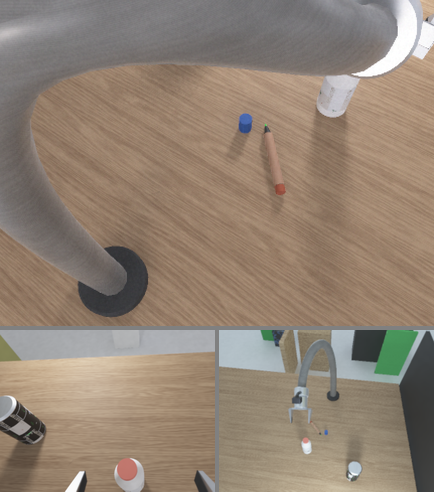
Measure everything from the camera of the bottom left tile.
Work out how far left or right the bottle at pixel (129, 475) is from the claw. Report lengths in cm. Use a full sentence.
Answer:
The sideways correction needed to align the end effector with the bottle at pixel (129, 475) is 0.9 cm to the left.
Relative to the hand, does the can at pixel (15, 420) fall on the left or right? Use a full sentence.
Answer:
With the gripper as reference, the can at pixel (15, 420) sits to the left.
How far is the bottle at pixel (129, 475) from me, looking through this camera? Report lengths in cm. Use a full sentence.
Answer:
The distance between the camera and the bottle at pixel (129, 475) comes out to 22.7 cm.
